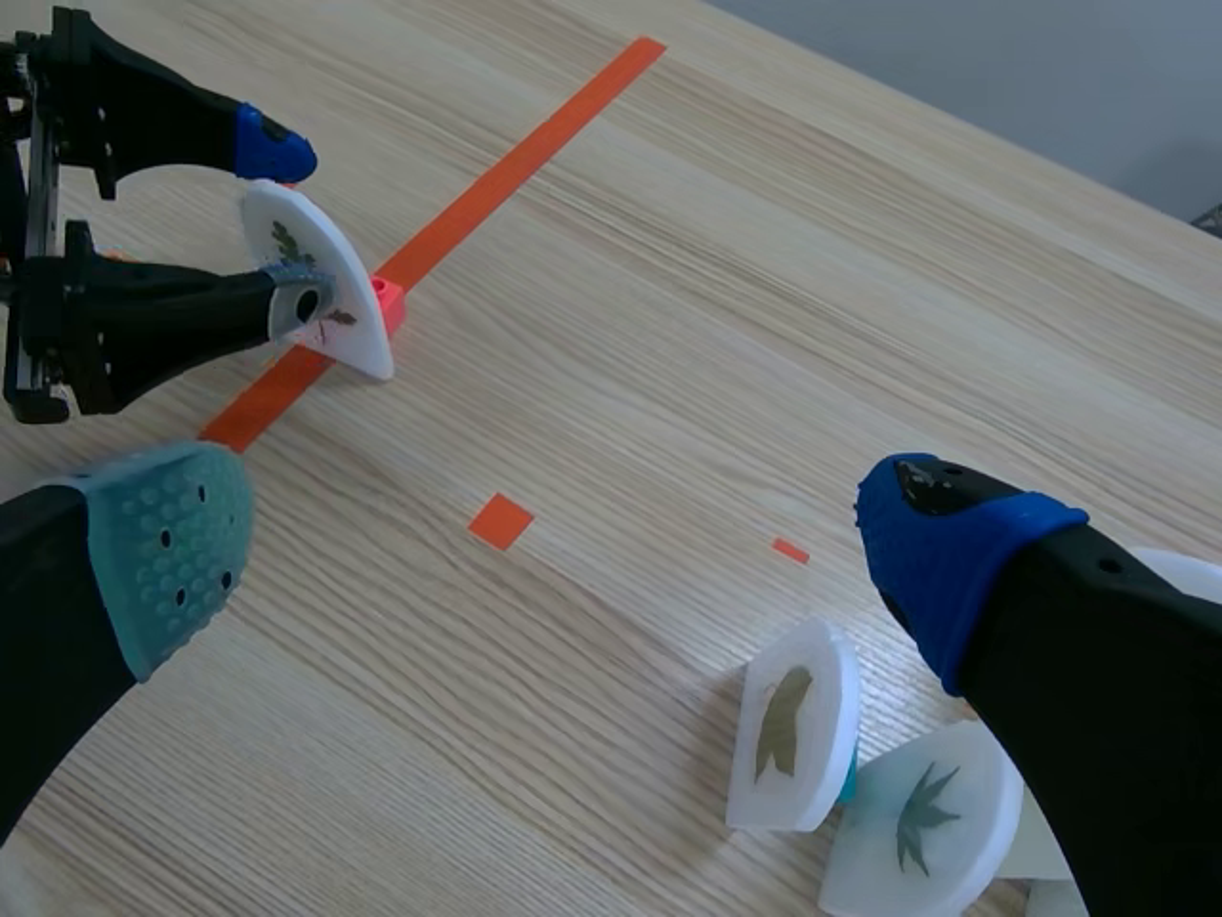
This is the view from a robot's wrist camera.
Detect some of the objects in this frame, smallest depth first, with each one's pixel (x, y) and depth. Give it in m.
1. orange tape square: [501, 522], 0.305 m
2. orange tape strip: [249, 415], 0.313 m
3. red plastic block: [390, 295], 0.328 m

